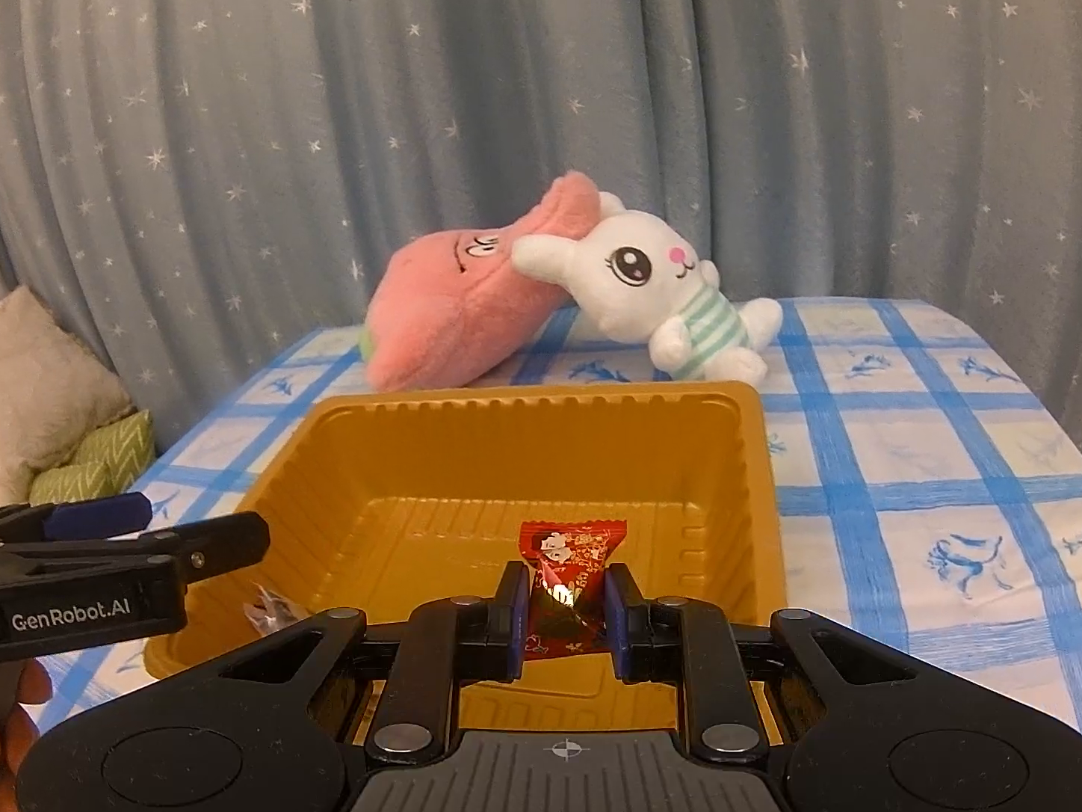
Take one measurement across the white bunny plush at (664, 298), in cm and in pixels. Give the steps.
Actual size ≈ 15.2 cm
Edges: (580, 239), (767, 372)
Apparent size = sqrt((767 - 580)^2 + (372 - 239)^2) = 229 px
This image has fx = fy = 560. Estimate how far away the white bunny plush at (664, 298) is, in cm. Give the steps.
Distance from the camera = focal length * actual size / apparent size = 560 * 15.2 / 229 = 37.2 cm
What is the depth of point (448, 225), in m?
0.646
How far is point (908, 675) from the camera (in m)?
0.064
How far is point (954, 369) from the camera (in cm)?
39.4
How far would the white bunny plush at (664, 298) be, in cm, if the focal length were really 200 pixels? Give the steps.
Distance from the camera = focal length * actual size / apparent size = 200 * 15.2 / 229 = 13.3 cm
